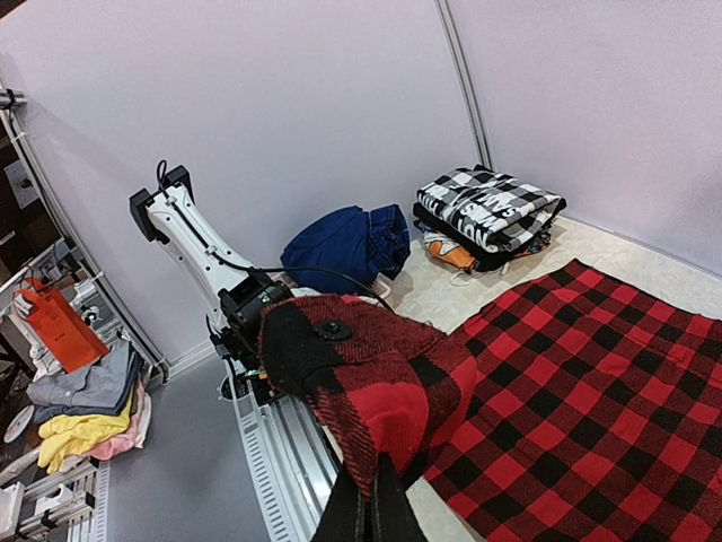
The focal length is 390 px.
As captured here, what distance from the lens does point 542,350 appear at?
54.5cm

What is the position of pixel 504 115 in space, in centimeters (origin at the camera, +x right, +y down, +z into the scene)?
(36.1, -39.0, 87.8)

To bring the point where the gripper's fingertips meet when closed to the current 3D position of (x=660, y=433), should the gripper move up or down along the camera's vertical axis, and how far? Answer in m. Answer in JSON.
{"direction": "down", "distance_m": 0.151}

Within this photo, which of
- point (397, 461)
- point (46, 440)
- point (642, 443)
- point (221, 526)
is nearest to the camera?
point (397, 461)

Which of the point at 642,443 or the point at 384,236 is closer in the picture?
the point at 642,443

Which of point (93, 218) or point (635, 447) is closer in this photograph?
point (635, 447)

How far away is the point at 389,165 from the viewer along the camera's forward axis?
937 millimetres

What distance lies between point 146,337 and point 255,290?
54.2 cm

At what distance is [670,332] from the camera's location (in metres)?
0.46

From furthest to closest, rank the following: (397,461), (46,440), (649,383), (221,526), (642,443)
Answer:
(46,440) > (221,526) > (649,383) > (642,443) > (397,461)

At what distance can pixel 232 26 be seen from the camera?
2.163ft

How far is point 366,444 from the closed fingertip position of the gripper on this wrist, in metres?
0.02

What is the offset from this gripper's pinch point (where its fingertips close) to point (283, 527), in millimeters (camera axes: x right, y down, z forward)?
(-16, -5, -34)

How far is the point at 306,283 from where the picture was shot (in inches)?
33.24

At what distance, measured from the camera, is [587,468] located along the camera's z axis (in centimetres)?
36.6

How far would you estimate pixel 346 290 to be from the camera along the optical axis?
2.512ft

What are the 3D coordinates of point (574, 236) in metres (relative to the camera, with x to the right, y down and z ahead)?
(0.467, -0.072, 0.757)

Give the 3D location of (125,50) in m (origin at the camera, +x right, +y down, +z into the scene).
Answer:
(-0.475, -0.439, 0.583)

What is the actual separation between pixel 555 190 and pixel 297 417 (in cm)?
77.4

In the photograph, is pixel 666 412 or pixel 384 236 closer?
pixel 666 412

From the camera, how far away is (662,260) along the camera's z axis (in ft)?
1.94

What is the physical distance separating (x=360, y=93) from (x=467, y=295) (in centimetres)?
51.7

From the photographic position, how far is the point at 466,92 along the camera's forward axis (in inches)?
36.84

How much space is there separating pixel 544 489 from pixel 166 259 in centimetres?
82.6

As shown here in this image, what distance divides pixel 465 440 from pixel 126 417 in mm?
660

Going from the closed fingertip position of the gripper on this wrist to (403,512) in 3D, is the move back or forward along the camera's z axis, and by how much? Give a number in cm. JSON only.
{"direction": "back", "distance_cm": 2.7}

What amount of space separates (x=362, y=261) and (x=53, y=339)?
0.84 m
